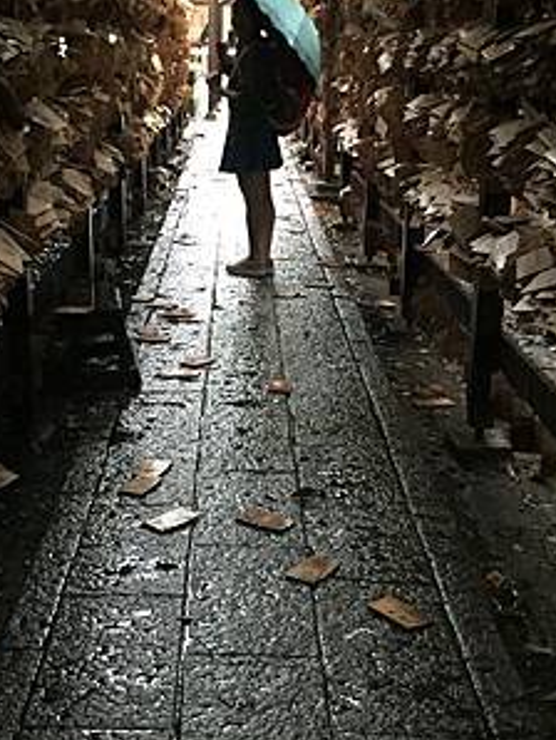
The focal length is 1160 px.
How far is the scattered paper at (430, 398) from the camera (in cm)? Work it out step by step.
Edges: (411, 395), (454, 403)
Actual size ≈ 22.6 cm
Apparent size = sqrt((454 - 411)^2 + (403 - 395)^2) = 44 px
Distance = focal length * actual size / apparent size = 1160 * 22.6 / 44 = 595.8 cm
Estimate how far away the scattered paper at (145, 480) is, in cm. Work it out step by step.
Edges: (162, 458), (131, 497)
Actual size ≈ 20.6 cm
Apparent size = sqrt((162 - 131)^2 + (497 - 458)^2) = 50 px
Distance = focal length * actual size / apparent size = 1160 * 20.6 / 50 = 477.9 cm
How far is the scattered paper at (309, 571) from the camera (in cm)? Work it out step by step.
Edges: (293, 582), (331, 558)
Actual size ≈ 15.2 cm
Apparent size = sqrt((331 - 293)^2 + (582 - 558)^2) = 45 px
Distance = focal length * actual size / apparent size = 1160 * 15.2 / 45 = 391.8 cm
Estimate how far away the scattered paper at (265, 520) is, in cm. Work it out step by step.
Edges: (239, 513), (291, 528)
Actual size ≈ 20.6 cm
Apparent size = sqrt((291 - 239)^2 + (528 - 513)^2) = 54 px
Distance = focal length * actual size / apparent size = 1160 * 20.6 / 54 = 442.5 cm
